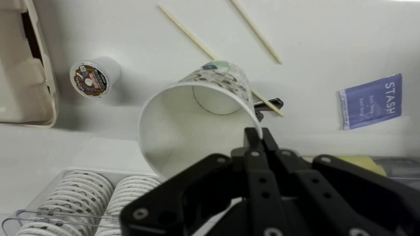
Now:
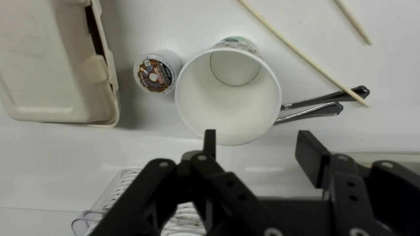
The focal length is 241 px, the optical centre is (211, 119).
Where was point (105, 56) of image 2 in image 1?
[42, 60]
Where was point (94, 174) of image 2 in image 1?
[34, 175]
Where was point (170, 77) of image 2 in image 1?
[104, 82]
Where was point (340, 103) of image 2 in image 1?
[261, 112]
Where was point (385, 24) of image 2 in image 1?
[290, 48]
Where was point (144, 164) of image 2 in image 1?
[86, 165]
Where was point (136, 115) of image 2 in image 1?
[75, 117]
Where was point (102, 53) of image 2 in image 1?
[39, 57]
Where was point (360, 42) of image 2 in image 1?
[273, 62]
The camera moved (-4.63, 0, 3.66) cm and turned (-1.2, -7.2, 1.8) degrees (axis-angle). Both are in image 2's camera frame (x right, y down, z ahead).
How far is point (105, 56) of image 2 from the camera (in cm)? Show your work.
In image 1: (42, 60)
Lens distortion: small
With the camera's turn undone = (42, 60) rotated by (1.2, 7.2, -1.8) degrees = (81, 64)
Shift in x = 81 − 105 = -24 px
Pixels from centre = 81 − 211 = -130 px
Depth = (focal length × move right − pixels from centre × move ahead) ÷ shift = (241 × (-4.63) − (-130) × 3.66) ÷ (-24) = (-1115.83 − (-475.8)) ÷ (-24) = -640.03 ÷ (-24) = 26.7 cm
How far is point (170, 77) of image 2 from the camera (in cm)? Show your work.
In image 1: (104, 82)
Lens distortion: small
With the camera's turn undone = (104, 82) rotated by (1.2, 7.2, -1.8) degrees = (137, 81)
Shift in x = 137 − 170 = -33 px
Pixels from centre = 137 − 211 = -74 px
Depth = (focal length × move right − pixels from centre × move ahead) ÷ shift = (241 × (-4.63) − (-74) × 3.66) ÷ (-33) = (-1115.83 − (-270.84)) ÷ (-33) = -844.99 ÷ (-33) = 25.6 cm
